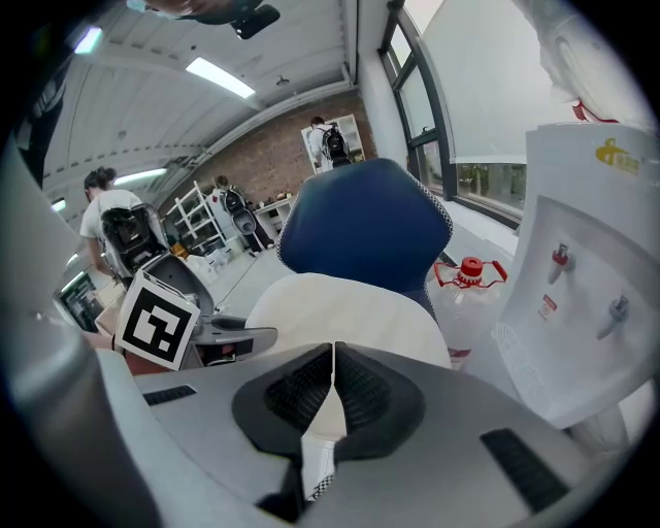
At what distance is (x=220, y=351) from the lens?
136mm

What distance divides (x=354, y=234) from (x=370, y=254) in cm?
7.0

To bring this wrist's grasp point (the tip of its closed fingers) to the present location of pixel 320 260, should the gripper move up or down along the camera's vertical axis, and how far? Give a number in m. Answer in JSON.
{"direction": "up", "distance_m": 0.068}

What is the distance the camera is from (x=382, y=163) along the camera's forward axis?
1.194 ft

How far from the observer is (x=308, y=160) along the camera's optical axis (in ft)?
9.777

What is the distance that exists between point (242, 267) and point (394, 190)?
279.8cm

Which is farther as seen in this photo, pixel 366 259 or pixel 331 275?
pixel 331 275

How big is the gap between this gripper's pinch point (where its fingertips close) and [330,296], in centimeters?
13.7

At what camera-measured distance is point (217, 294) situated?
1.975m

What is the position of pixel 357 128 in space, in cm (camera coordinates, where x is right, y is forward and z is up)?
(48.0, 248.4, 270.7)

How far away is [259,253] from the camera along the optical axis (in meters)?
2.895

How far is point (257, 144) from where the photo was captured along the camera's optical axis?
9.213 ft

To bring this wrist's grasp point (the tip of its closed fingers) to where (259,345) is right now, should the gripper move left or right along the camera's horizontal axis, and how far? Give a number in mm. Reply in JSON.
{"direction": "left", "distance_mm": 90}

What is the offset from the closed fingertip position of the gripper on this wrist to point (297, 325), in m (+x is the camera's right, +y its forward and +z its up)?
(-0.048, 0.122, -0.039)

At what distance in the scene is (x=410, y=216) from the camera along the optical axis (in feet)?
1.135

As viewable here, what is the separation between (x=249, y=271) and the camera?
7.491 ft

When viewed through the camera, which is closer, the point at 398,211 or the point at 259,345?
the point at 259,345

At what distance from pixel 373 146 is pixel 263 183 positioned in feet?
8.455

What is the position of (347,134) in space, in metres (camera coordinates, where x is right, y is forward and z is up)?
(0.273, 2.511, 2.545)

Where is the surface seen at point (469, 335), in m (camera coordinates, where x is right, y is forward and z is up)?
(0.391, 0.340, -0.201)

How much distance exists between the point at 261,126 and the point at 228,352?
4256mm

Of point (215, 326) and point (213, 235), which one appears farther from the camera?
point (213, 235)

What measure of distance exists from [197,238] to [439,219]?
197.69 inches

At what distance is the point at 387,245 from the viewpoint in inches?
15.60

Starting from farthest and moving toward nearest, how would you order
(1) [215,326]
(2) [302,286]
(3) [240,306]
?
(3) [240,306] → (2) [302,286] → (1) [215,326]

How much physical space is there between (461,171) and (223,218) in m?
4.397

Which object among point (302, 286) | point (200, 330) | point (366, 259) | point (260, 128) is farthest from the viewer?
point (260, 128)
